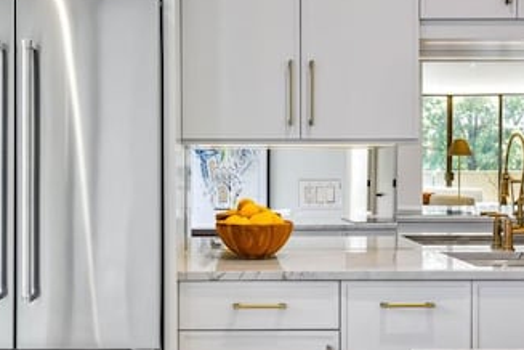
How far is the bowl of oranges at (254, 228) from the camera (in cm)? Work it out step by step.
Endpoints: (215, 228), (293, 228)
True size ≈ 28.1 cm
Apparent size = 293 − 215 = 78 px
Focal length ≈ 690 px
Distance from the camera = focal length × true size / apparent size = 690 × 28.1 / 78 = 248.6 cm
